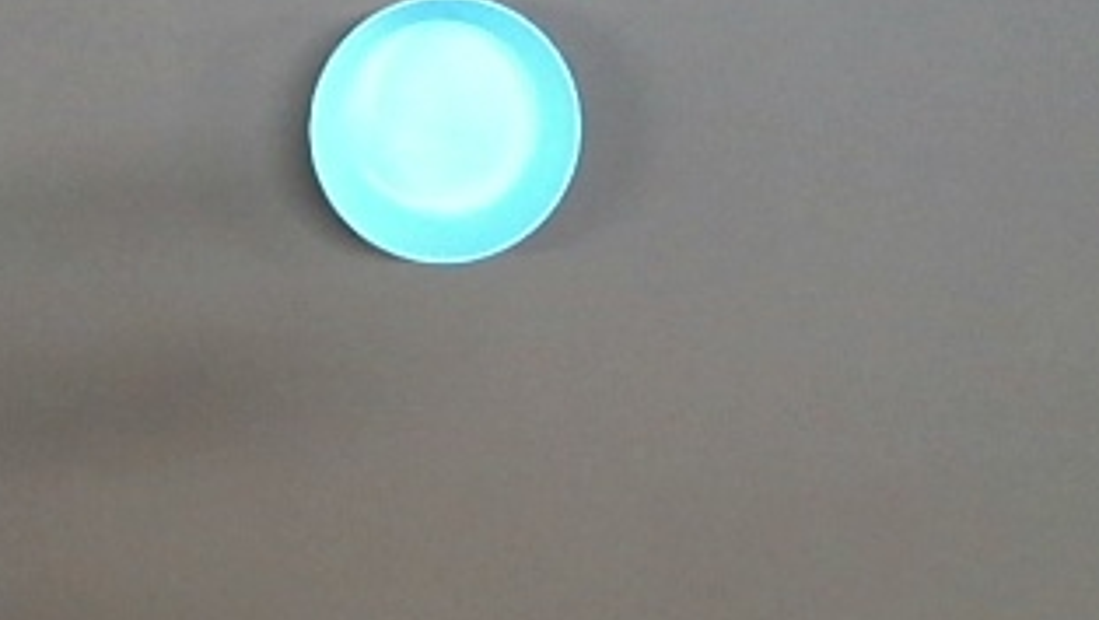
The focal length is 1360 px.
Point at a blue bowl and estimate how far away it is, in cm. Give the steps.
Pixel: (446, 131)
Endpoints: (306, 129), (582, 129)
Apparent size = 582 - 306 = 276 px
True size ≈ 12.5 cm
Distance from the camera = focal length · true size / apparent size = 1360 · 12.5 / 276 = 61.6 cm
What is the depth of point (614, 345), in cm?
65.6
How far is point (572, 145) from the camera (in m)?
0.61
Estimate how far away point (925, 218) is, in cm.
64.4
